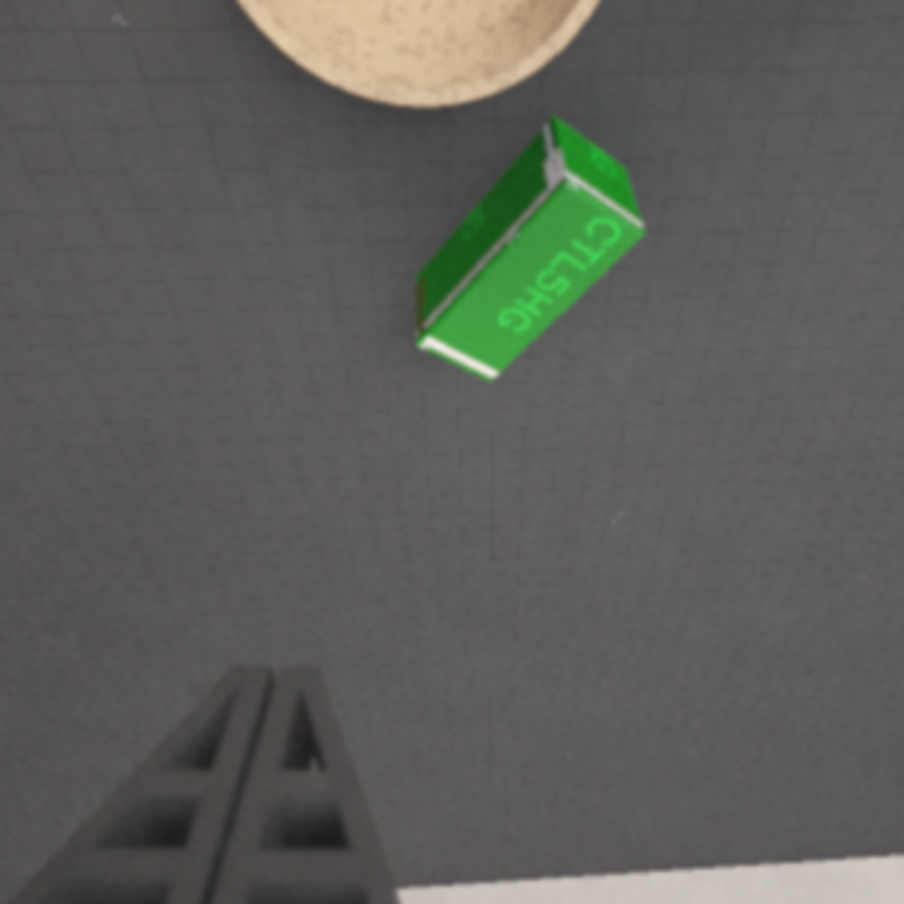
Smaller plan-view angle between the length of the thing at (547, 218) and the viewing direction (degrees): 37
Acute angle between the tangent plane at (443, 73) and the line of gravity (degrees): 13
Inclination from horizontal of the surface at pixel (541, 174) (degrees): 90
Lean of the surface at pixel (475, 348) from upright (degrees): 90
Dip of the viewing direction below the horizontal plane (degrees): 40
